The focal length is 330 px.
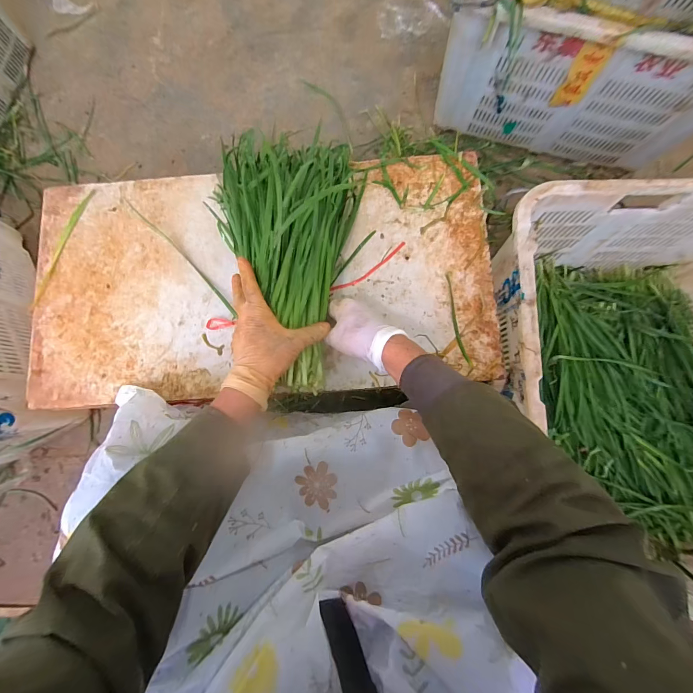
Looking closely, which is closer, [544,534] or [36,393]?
[544,534]

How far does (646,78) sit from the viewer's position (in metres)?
0.63

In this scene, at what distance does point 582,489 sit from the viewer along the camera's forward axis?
268 mm

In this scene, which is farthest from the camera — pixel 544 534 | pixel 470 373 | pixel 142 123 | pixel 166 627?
pixel 142 123

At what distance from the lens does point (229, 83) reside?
0.94 meters

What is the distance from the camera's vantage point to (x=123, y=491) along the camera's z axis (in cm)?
32.0

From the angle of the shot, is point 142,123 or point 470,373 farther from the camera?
point 142,123

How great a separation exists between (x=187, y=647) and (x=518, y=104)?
1101mm

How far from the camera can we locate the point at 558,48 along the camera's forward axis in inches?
24.59

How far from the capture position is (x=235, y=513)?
1.437ft

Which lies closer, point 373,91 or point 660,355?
point 660,355

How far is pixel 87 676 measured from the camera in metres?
0.22

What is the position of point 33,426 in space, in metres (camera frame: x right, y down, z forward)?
(-0.626, 0.160, 0.664)

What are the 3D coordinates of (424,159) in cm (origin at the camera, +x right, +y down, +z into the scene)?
(13.5, -32.1, 57.0)

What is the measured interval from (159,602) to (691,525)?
0.86 meters

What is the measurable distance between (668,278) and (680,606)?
698 millimetres

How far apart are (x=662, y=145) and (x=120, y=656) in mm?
1223

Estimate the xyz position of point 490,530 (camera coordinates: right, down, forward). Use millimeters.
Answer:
(131, 166, 300)

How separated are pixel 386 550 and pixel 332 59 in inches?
46.78

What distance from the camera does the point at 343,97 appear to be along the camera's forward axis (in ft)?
3.06

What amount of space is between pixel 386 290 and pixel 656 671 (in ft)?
1.52

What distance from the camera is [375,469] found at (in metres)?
0.44

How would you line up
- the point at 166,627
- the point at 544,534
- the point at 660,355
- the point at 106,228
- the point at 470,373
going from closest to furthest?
the point at 544,534
the point at 166,627
the point at 470,373
the point at 106,228
the point at 660,355
